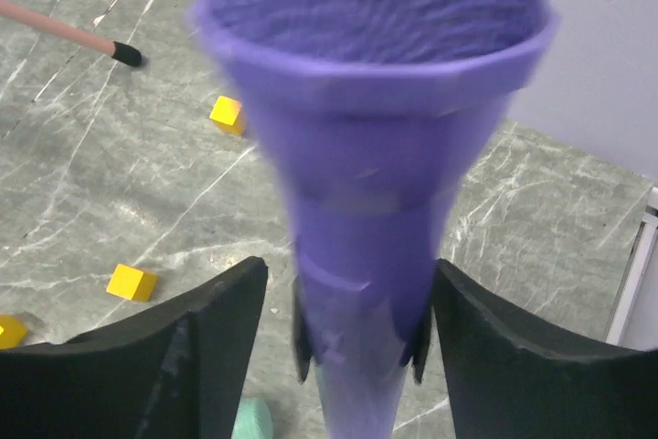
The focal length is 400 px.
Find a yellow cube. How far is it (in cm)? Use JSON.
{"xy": [132, 283], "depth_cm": 33.4}
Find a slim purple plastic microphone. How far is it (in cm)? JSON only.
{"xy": [387, 155], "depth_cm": 6.7}
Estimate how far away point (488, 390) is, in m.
0.090
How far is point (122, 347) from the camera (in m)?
0.069
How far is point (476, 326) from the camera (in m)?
0.099
